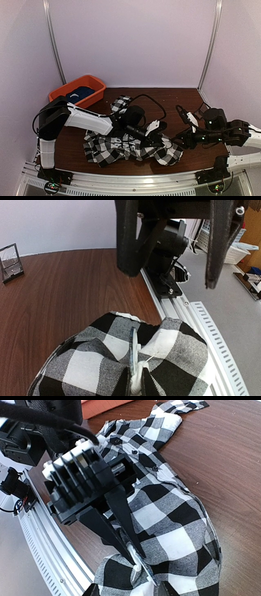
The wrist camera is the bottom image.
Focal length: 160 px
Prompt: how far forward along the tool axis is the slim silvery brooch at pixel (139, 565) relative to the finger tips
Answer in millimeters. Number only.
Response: 54

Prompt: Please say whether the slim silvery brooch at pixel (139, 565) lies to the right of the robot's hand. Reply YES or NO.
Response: YES

